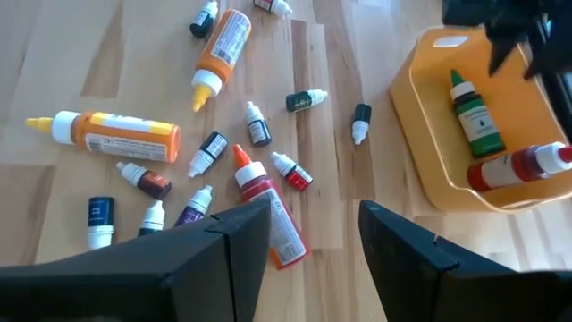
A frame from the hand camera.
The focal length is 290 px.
Q1. Question for the scene: gripper goes 11 centimetres ahead in its facing direction — is the green-capped food coloring bottle near x=473, y=114 still beyond it?
Options: Yes | No
A1. Yes

Q2. What's the distance to the orange tray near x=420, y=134 from the camera position?
Options: 314.5 centimetres | 32.7 centimetres | 69.6 centimetres | 147.9 centimetres
A2. 32.7 centimetres

Q3. Under 30 centimetres from my fingertips to the large orange-labelled bottle near x=113, y=135?
Options: Yes | No
A3. Yes

Q4. Looking down the gripper's axis, how far ahead of the tips is the red bottle near x=517, y=167?
Options: 94.1 centimetres | 32.1 centimetres | 18.8 centimetres | 55.0 centimetres
A4. 18.8 centimetres

Q5. distance left right from fingers to the red bottle near x=517, y=167?
Options: 22.9 centimetres to the left | 22.9 centimetres to the right
A5. 22.9 centimetres to the right

